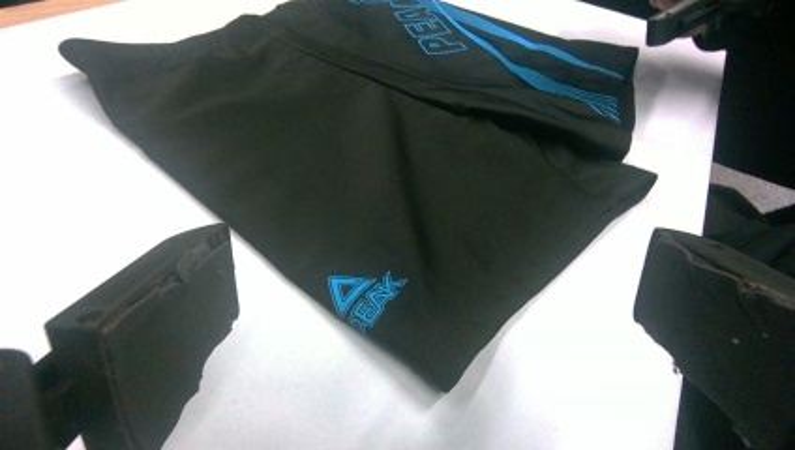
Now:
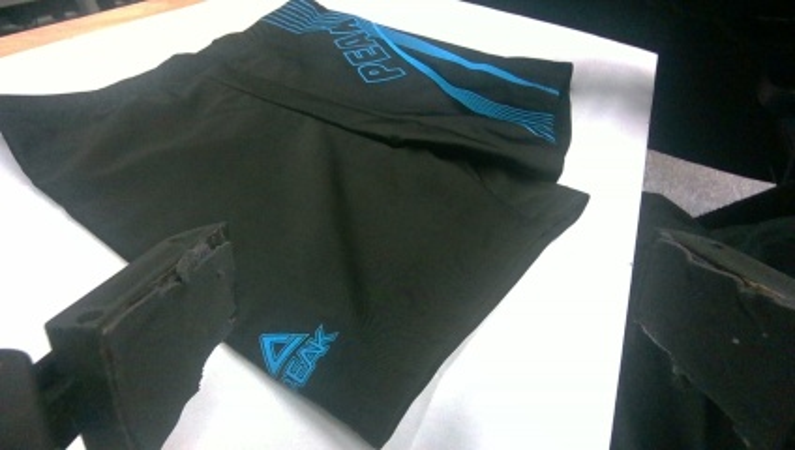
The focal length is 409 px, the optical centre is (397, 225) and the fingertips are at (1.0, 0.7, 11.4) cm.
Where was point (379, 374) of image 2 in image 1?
[446, 322]
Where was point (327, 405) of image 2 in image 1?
[395, 348]
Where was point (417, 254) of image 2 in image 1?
[481, 216]
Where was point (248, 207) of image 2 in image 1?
[313, 160]
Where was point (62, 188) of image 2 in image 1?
[138, 128]
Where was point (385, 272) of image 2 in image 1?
[450, 230]
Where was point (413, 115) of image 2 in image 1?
[476, 86]
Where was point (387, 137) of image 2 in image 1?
[451, 105]
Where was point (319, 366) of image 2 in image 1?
[388, 309]
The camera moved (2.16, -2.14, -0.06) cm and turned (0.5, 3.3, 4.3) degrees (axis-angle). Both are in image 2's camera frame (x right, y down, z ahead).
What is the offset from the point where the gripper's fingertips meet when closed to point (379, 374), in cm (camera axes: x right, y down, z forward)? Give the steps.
In image 1: (446, 322)
Lens distortion: small
With the camera's turn undone = (446, 322) rotated by (-0.5, -3.3, -4.3) degrees = (430, 322)
Shift in y = 322 - 374 = -52 px
Pixels from centre = 322 - 225 = 97 px
Depth = (focal length * move down - pixels from centre * move ahead) / shift = (409 * (-2.14) - 97 * (-0.06)) / (-52) = (-875.26 - (-5.82)) / (-52) = -869.44 / (-52) = 16.7 cm
Right of the camera = (x - centre x) * depth / focal length = (379 - 397) * 16.7 / 409 = -0.7 cm
Down from the camera = (y - centre y) * depth / focal length = (374 - 225) * 16.7 / 409 = 6.1 cm
From the fingertips = (right, down, depth) - fingertips = (-0.7, 6.1, 16.7) - (1.0, 0.7, 11.4) = (-1.7, 5.4, 5.3) cm
If I closed now, would that point be between the fingertips? no
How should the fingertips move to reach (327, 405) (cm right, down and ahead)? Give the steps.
In image 1: (395, 348)
Lens distortion: small
With the camera's turn undone = (395, 348) rotated by (-0.5, -3.3, -4.3) degrees = (381, 353)
Shift in x = 381 - 327 = 54 px
Pixels from centre = 381 - 397 = -16 px
Depth = (focal length * move right - pixels from centre * move ahead) / shift = (409 * 2.16 - (-16) * (-0.06)) / 54 = (883.44 - 0.96) / 54 = 882.48 / 54 = 16.3 cm
Right of the camera = (x - centre x) * depth / focal length = (327 - 397) * 16.3 / 409 = -2.8 cm
Down from the camera = (y - centre y) * depth / focal length = (405 - 225) * 16.3 / 409 = 7.2 cm
From the fingertips = (right, down, depth) - fingertips = (-2.8, 7.2, 16.3) - (1.0, 0.7, 11.4) = (-3.8, 6.5, 4.9) cm
If I closed now, would that point be between the fingertips? no
